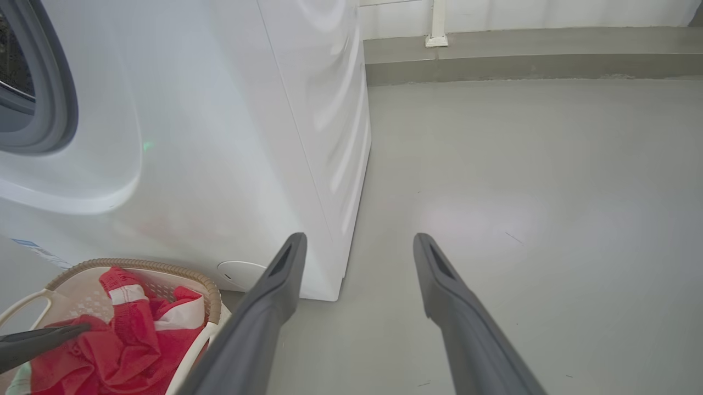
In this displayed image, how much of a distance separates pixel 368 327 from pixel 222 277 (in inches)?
9.45

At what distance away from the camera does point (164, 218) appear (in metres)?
0.30

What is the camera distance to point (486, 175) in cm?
61.5

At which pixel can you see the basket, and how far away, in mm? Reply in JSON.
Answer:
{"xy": [213, 298], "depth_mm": 323}

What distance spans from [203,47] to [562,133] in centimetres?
83.6

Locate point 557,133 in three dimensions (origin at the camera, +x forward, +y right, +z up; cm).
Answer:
(67.9, 54.0, 22.1)

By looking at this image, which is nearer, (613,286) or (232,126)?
(232,126)

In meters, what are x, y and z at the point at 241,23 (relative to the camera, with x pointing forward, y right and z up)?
(0.161, -0.066, 0.119)

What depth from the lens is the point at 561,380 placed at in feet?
1.14

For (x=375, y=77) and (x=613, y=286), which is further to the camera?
(x=375, y=77)

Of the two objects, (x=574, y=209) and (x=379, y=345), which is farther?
(x=574, y=209)

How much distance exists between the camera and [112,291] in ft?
1.13

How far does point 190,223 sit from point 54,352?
7.78 inches

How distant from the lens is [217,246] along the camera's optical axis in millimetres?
336

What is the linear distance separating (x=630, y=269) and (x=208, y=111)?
645 millimetres

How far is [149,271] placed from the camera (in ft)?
1.23

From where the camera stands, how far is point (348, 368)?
393mm

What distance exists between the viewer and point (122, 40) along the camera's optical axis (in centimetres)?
15.6
